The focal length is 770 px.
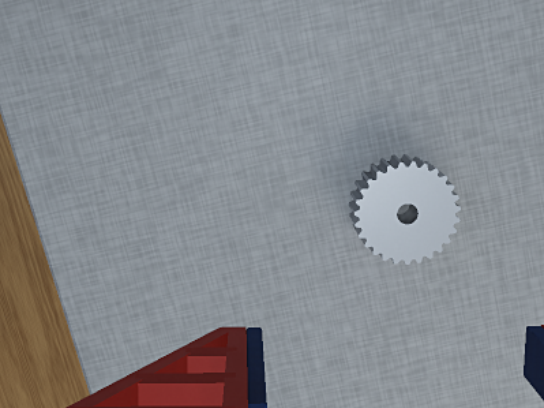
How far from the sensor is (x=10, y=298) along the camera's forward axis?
1.25m

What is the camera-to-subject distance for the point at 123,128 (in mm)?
370

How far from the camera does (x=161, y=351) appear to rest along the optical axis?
400mm

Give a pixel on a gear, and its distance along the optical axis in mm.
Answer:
[408, 225], 370 mm

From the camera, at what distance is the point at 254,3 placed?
35.8 centimetres

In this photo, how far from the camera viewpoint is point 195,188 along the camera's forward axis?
379 millimetres

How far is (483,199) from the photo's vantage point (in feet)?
1.27
